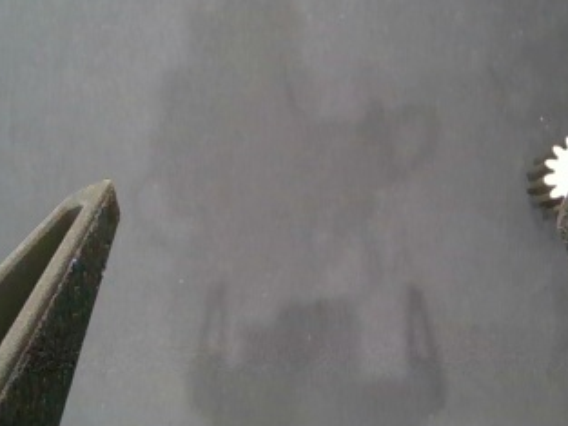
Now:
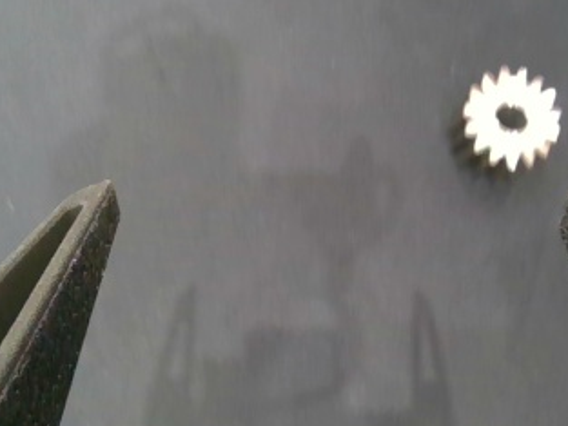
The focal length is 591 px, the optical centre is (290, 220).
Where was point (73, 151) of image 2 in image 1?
[212, 149]
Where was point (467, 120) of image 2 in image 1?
[548, 171]
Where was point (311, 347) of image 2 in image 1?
[385, 339]
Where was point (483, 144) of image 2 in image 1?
[559, 193]
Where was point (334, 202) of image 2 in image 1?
[422, 222]
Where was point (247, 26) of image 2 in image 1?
[369, 61]
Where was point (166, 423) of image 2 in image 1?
[260, 381]
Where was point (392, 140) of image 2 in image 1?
[479, 176]
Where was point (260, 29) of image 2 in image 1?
[379, 65]
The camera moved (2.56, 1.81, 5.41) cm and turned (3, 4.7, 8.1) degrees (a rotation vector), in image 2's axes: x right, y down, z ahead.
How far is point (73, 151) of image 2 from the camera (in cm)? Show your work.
In image 1: (212, 149)
Lens distortion: small
With the camera's turn undone = (212, 149) rotated by (-3, -4.7, -8.1) degrees = (155, 195)
Parallax in x = 155 - 73 = 82 px
Pixels from centre = 155 - 290 = -135 px
Depth = (focal length · move right - pixels from centre · move ahead) / parallax = (591 · 2.56 - (-135) · 5.41) / 82 = (1512.96 - (-730.35)) / 82 = 2243.31 / 82 = 27.4 cm
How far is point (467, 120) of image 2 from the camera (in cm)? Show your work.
In image 1: (548, 171)
Lens distortion: small
With the camera's turn undone = (548, 171) rotated by (-3, -4.7, -8.1) degrees = (484, 172)
Parallax in y = 172 - 120 = 52 px
Pixels from centre = 172 - 220 = -48 px
Depth = (focal length · move down - pixels from centre · move ahead) / parallax = (591 · 1.81 - (-48) · 5.41) / 52 = (1069.71 - (-259.68)) / 52 = 1329.39 / 52 = 25.6 cm
